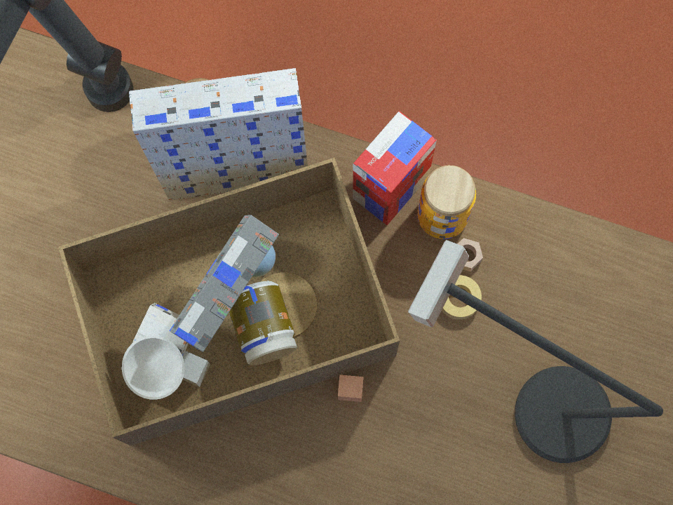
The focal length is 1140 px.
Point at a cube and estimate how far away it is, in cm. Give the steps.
Pixel: (194, 368)
Edges: (187, 381), (198, 356)
Size in the image = √((198 - 187)² + (381 - 356)²) = 27 px
Physical size ≈ 3.6 cm
Distance = focal length × physical size / size in the image = 1140 × 3.6 / 27 = 152.0 cm
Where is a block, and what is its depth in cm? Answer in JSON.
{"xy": [350, 388], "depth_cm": 151.2}
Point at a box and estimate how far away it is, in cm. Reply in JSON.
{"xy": [392, 167], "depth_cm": 146.8}
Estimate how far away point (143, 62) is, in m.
2.446
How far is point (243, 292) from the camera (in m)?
1.503
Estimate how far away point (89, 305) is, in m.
1.546
